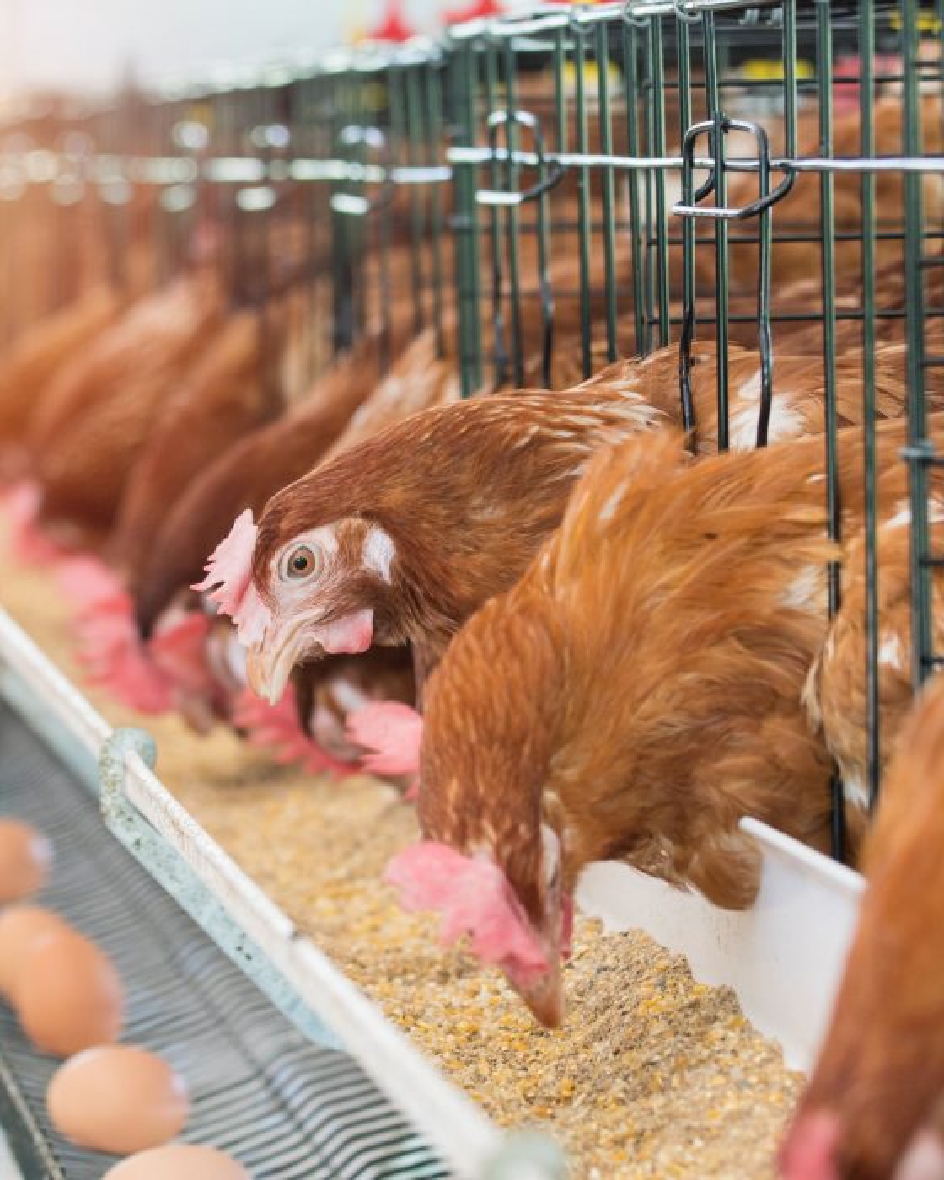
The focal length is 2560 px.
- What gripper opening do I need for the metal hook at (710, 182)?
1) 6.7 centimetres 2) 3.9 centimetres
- 2)
